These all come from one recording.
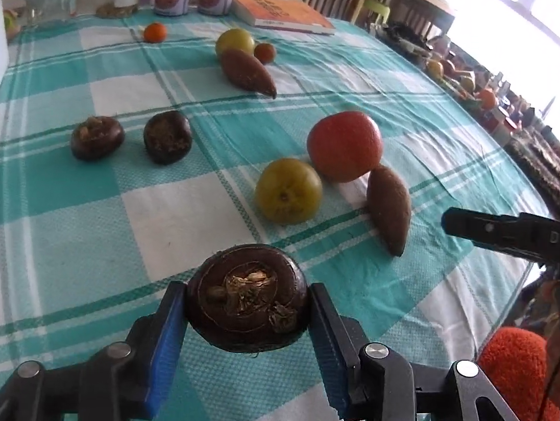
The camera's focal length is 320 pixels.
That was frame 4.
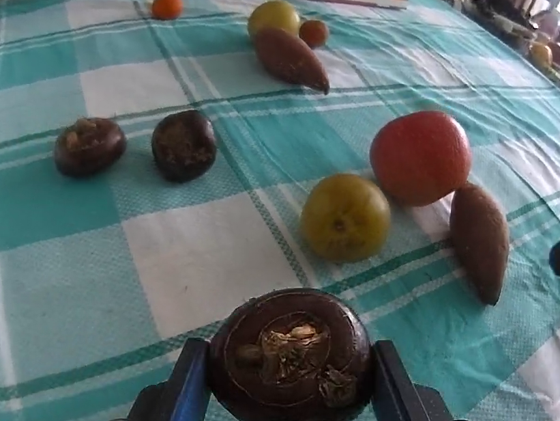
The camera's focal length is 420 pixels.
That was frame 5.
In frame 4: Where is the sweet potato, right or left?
Right.
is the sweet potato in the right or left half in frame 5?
Right.
